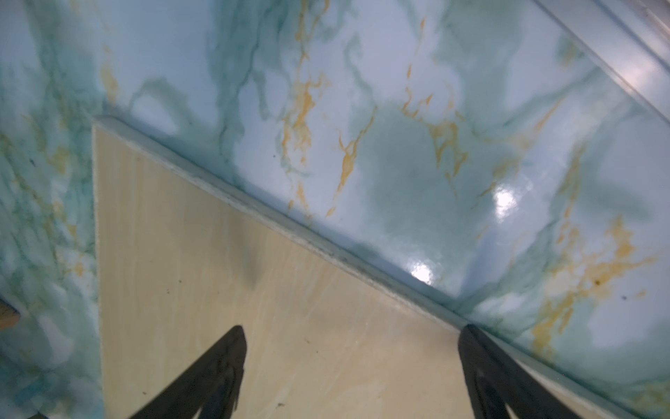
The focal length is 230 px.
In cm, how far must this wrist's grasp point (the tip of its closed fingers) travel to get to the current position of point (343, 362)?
4.4

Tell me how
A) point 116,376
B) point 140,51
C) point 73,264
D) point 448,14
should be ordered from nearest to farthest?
point 448,14 < point 140,51 < point 73,264 < point 116,376

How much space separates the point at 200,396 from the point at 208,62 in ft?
0.341

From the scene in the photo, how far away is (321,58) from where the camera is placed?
0.081 m

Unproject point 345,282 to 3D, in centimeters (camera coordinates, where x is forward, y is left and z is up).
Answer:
(11.0, 0.1, -3.4)

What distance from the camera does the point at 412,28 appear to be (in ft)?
0.245

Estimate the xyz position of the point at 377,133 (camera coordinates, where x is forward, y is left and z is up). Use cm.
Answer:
(8.6, -1.1, 2.5)

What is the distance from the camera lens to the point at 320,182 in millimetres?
96

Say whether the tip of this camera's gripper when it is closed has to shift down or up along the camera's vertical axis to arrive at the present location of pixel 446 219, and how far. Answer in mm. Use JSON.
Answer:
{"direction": "up", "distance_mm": 45}

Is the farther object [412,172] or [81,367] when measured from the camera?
[81,367]

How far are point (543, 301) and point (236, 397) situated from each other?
126mm

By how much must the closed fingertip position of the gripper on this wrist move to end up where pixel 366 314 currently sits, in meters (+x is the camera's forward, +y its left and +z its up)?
(0.019, -0.009, 0.001)

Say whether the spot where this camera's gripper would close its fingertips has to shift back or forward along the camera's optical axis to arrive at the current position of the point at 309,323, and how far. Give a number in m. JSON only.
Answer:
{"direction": "forward", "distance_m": 0.028}

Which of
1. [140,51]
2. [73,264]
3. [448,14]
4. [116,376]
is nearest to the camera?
[448,14]

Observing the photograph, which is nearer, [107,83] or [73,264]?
[107,83]

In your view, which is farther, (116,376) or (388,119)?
(116,376)

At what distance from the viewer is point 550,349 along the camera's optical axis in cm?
10.2

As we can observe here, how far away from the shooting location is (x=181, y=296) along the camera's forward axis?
13.3cm

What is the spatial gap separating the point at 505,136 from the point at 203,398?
122 millimetres

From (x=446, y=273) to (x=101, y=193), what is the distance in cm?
17.1

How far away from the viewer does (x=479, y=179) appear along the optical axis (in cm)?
8.5

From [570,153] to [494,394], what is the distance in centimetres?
8.0

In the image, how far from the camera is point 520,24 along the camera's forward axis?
0.069m

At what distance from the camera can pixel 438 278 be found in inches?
3.95

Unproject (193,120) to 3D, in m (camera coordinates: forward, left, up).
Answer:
(0.097, 0.065, 0.033)

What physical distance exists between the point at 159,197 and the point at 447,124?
13.1cm

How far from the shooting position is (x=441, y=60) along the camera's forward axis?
7.6 cm
